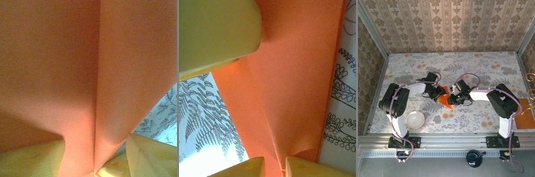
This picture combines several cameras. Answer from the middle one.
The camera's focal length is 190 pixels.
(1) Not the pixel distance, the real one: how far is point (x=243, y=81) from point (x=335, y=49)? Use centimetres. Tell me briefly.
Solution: I get 5.1 cm.
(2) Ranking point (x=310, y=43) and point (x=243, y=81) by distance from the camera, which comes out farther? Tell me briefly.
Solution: Point (x=243, y=81) is deeper.
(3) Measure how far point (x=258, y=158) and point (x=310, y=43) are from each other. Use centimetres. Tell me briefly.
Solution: Just about 5.5 cm.
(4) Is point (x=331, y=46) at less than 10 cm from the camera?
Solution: Yep
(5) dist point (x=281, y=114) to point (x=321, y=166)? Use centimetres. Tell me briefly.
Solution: roughly 2.8 cm
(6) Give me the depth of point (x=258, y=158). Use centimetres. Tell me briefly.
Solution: Maybe 8.5 cm.
